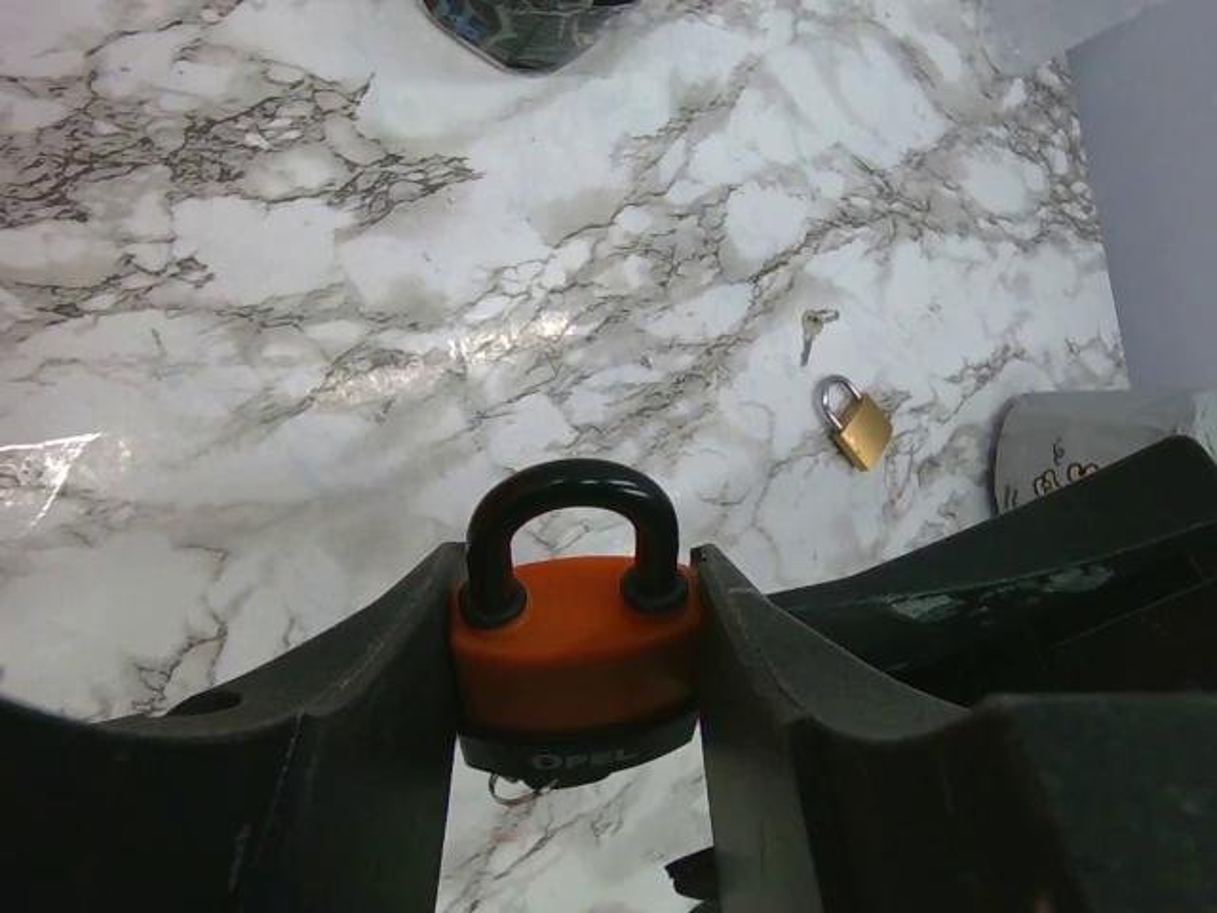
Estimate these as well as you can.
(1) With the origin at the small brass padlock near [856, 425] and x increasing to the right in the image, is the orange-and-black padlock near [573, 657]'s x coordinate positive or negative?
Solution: negative
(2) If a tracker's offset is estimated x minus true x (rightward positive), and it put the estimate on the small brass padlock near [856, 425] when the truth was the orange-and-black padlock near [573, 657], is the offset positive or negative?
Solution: positive
